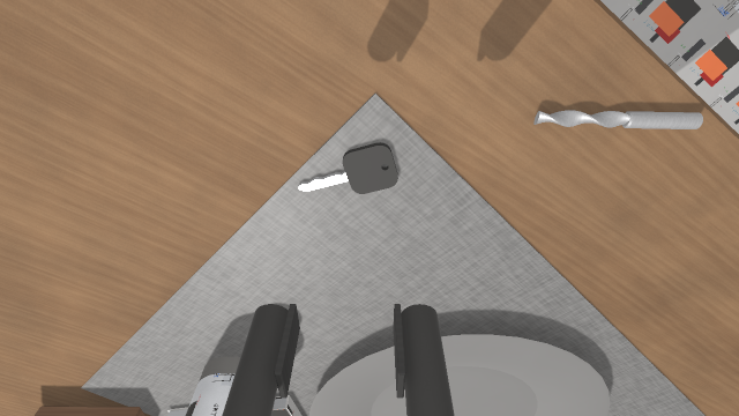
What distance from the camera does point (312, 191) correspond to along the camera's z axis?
0.744ft

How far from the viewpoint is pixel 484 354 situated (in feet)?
0.976

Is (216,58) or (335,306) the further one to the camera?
(335,306)

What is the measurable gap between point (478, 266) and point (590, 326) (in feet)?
0.372

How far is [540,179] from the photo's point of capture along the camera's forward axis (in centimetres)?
22.3

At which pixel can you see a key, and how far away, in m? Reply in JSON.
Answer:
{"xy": [361, 170], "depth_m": 0.215}

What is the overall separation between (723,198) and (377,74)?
0.715 feet

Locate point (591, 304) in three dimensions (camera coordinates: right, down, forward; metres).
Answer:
(0.162, 0.070, 0.283)

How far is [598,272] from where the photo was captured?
265 mm

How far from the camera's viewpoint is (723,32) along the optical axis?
31.38 inches

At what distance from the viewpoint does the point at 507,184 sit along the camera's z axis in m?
0.225

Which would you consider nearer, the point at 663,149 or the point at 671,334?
the point at 663,149

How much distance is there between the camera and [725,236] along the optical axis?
24.6 cm

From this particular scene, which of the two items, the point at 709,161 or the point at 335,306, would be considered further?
the point at 335,306

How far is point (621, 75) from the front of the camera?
18.9cm

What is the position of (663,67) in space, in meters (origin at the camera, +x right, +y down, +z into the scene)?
(0.142, -0.068, 0.187)

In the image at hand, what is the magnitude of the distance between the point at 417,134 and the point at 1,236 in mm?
271

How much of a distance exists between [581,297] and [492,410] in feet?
0.500
